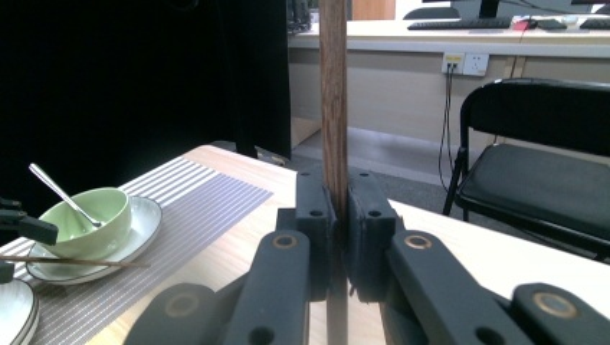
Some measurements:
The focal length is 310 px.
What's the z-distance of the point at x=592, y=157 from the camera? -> Maybe 43.4 inches.
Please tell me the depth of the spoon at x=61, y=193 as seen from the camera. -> 18.6 inches, roughly.
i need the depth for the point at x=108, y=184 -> Approximately 57.9 inches.
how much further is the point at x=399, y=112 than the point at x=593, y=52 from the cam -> It's 21.6 inches farther away.
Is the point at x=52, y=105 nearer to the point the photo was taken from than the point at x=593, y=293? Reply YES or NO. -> NO
